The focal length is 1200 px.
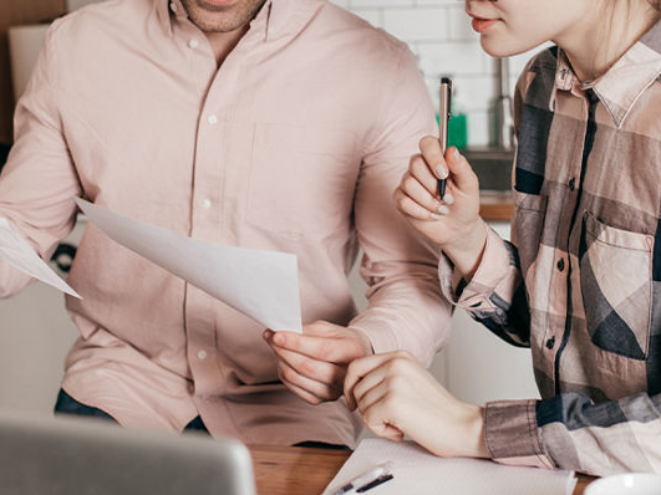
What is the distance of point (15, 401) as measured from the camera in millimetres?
2967

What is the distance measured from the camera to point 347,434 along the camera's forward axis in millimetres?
1916

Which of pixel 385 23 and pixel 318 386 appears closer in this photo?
pixel 318 386

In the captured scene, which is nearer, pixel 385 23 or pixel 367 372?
pixel 367 372

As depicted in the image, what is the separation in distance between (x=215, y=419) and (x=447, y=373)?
0.93 meters

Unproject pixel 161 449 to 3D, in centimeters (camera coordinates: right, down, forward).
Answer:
(-9, 11, 66)

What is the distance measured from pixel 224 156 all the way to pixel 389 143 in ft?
0.83

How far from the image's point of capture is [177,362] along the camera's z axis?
1891 mm

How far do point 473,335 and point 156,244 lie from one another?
1430 mm

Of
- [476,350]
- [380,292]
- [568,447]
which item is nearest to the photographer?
[568,447]

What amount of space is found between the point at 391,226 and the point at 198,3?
0.45 m

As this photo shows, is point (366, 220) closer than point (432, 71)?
Yes

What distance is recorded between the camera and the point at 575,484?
46.8 inches

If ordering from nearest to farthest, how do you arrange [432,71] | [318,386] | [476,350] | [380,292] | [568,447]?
1. [568,447]
2. [318,386]
3. [380,292]
4. [476,350]
5. [432,71]

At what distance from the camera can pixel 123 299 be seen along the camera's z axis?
1.91 meters

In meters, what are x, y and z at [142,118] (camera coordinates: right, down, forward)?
(-0.30, -0.20, 1.89)

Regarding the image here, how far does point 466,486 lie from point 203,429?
2.54ft

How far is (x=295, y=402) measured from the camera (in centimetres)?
187

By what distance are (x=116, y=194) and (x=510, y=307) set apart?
2.19 ft

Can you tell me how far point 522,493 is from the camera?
3.79 feet

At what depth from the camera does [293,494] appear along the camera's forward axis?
120cm

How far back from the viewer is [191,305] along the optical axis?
1853 millimetres

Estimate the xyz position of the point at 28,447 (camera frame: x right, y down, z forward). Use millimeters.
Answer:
(-172, 113, 696)
